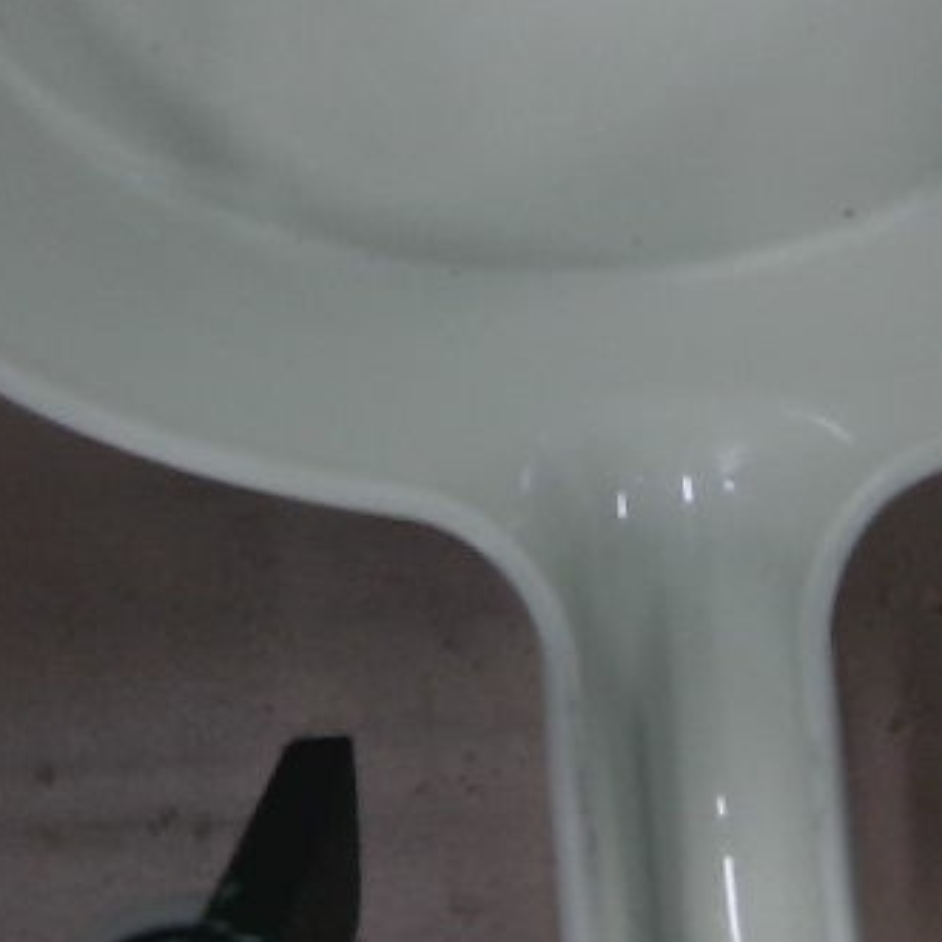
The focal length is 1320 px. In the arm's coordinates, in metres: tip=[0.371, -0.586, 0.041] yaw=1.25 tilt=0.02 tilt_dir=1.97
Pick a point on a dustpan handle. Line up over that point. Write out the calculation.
Dustpan handle: at (704, 769)
Spot straight below the gripper: (678, 789)
Offset right in the image ≈ 0.000 m
Offset up in the image ≈ 0.018 m
Image right, in the arm's axes = (cos(yaw), sin(yaw)) = (cos(1.25), sin(1.25)) = (0.315, 0.949)
Image up, in the arm's axes = (-sin(yaw), cos(yaw)) = (-0.949, 0.315)
Move = offset right * image right + offset up * image up = 0.000 * (0.315, 0.949) + 0.018 * (-0.949, 0.315) = (-0.017, 0.006) m
New position = tip + move = (0.371, -0.586) + (-0.017, 0.006) = (0.354, -0.580) m
Length of the move = sqrt((-0.017)^2 + 0.006^2) = 0.018 m
Lined up before moving (within 0.02 m)? 0.018 < 0.02, so yes
